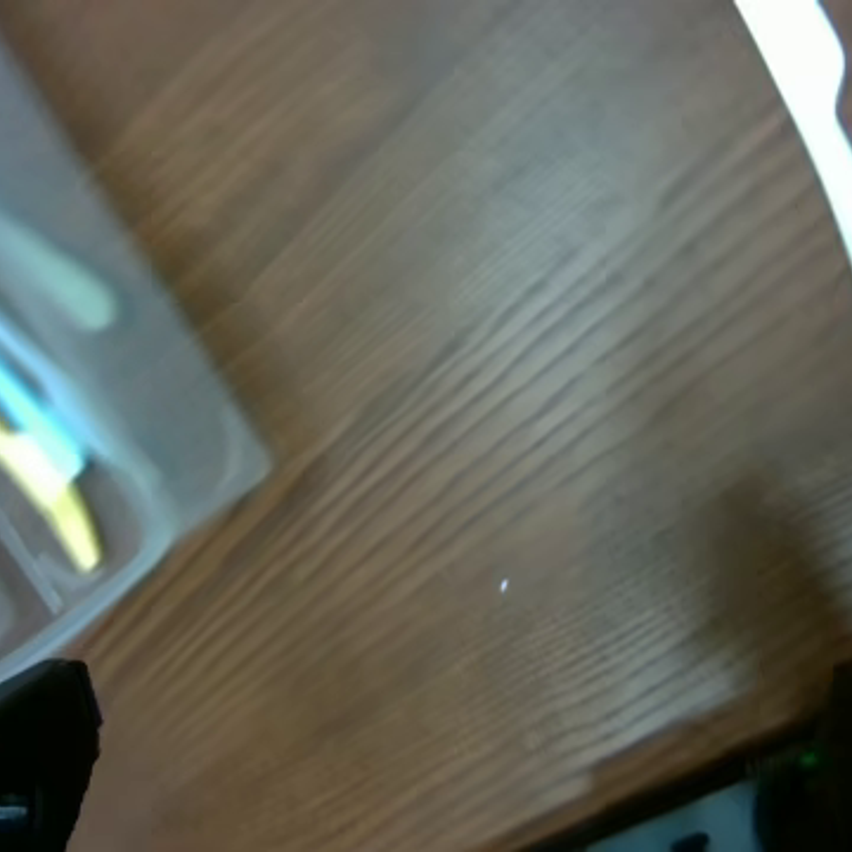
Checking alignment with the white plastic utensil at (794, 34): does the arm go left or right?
right
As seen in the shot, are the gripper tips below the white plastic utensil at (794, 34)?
yes
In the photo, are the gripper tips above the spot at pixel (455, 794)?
yes
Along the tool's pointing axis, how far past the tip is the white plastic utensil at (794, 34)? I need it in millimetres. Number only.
224
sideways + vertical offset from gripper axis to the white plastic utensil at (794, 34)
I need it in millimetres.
118 right; 84 up
